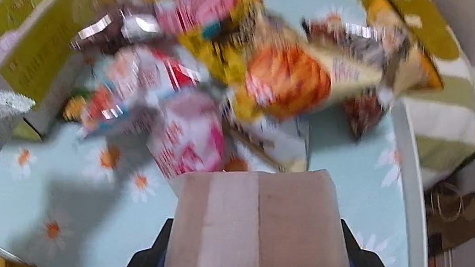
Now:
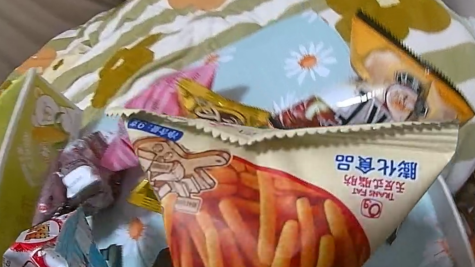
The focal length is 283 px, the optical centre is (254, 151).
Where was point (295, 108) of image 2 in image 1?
[320, 20]
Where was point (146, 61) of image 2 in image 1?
out of view
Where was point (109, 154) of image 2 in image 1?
[157, 16]
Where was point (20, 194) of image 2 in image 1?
[62, 20]
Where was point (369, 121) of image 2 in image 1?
[367, 41]
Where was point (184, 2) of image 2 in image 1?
out of view
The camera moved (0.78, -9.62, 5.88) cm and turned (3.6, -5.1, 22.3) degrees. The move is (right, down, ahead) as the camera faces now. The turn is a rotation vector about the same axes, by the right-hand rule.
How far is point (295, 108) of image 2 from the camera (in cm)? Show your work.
In image 1: (320, 20)
Lens distortion: too large to triangulate
Estimated depth ≈ 18.0 cm
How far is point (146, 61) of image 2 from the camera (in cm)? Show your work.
In image 1: out of view, so can't triangulate
Estimated depth ≈ 68.3 cm
